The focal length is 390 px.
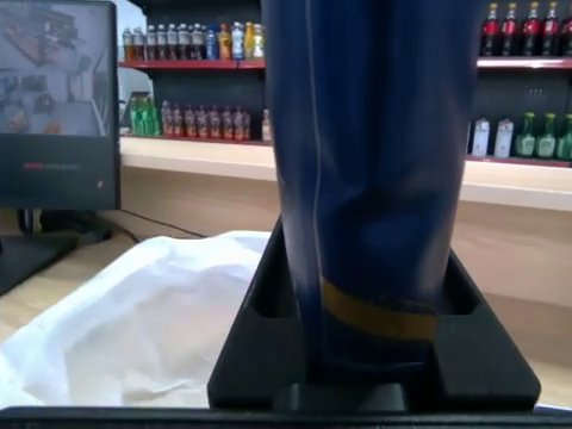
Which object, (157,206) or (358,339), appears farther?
(157,206)

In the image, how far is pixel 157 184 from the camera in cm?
68.0

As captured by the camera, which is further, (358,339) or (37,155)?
(37,155)

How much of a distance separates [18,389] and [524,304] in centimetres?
53.4

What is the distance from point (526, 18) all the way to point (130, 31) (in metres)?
1.87

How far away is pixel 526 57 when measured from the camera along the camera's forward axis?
5.007ft

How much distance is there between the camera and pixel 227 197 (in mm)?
633

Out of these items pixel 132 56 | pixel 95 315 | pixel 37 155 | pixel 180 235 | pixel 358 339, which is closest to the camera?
pixel 358 339

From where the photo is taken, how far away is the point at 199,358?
413 millimetres

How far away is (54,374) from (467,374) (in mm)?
310

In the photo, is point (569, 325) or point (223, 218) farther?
point (223, 218)

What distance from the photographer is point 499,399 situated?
0.06 m

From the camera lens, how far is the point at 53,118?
0.57 meters

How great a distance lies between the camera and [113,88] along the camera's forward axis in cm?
56.4

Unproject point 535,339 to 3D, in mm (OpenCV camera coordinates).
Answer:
(287, 144, 421)

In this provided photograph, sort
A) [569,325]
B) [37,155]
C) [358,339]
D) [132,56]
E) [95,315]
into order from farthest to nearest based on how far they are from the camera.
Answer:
[132,56] → [37,155] → [569,325] → [95,315] → [358,339]

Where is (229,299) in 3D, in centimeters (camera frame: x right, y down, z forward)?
(-6.1, 9.4, 43.6)

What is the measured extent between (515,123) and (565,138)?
25.2 cm

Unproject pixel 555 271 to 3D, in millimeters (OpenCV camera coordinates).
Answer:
(349, 74, 471)

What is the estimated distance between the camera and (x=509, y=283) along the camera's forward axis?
1.648ft

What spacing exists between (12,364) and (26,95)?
0.45m

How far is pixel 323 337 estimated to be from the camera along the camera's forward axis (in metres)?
0.07
